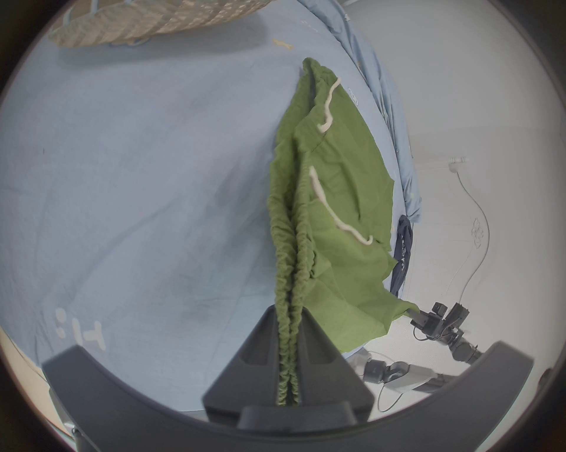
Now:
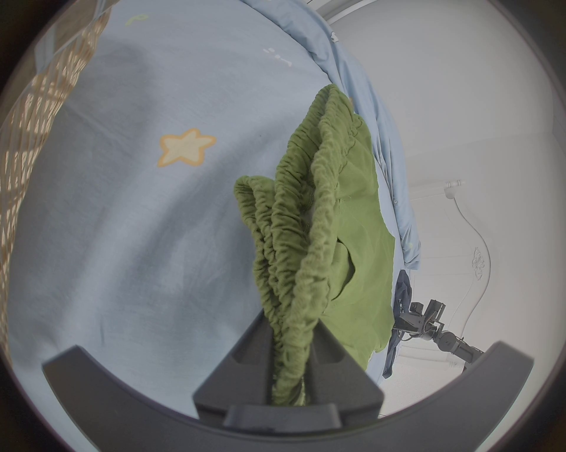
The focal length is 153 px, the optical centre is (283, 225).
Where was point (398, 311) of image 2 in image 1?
[400, 244]
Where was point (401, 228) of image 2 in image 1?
[403, 177]
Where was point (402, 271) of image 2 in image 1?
[403, 216]
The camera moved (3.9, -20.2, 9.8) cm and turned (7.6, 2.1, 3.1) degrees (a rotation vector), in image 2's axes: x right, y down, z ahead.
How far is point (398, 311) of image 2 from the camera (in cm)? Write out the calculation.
Same point in image 1: (400, 244)
Lens distortion: too large to triangulate
Depth: about 44.2 cm
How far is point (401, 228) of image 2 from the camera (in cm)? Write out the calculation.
Same point in image 1: (403, 177)
Lens distortion: too large to triangulate
Depth: about 58.5 cm
